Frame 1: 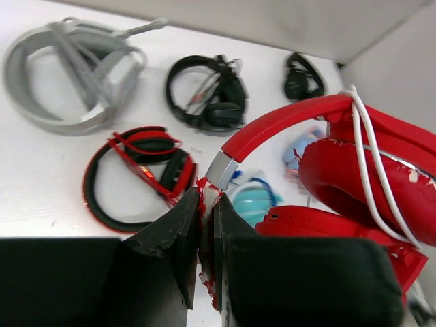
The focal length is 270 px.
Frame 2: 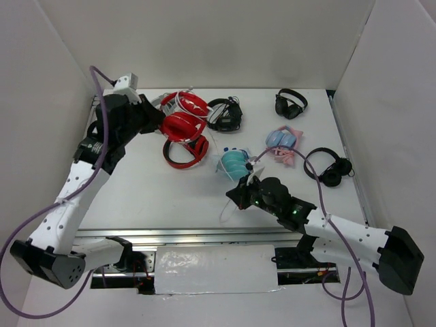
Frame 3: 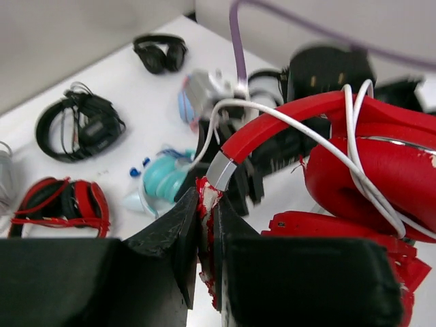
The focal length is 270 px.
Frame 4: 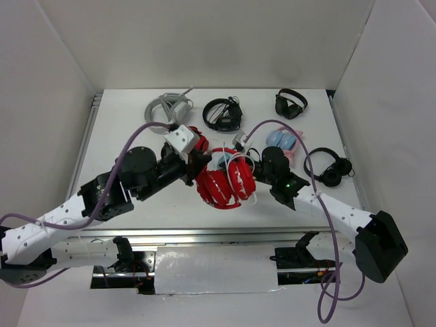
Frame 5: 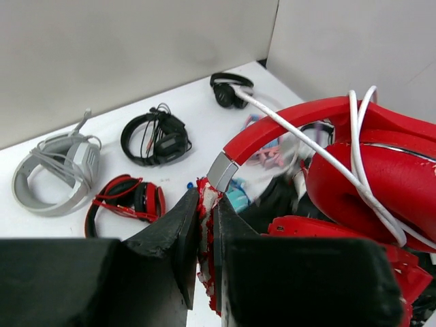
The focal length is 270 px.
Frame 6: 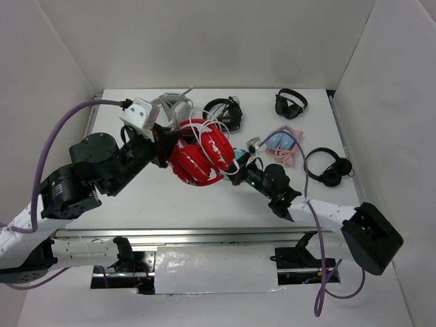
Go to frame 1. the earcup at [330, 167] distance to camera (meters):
0.14
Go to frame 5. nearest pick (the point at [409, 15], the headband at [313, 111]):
headband at [313, 111]
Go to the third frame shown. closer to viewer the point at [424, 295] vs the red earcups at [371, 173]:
red earcups at [371, 173]
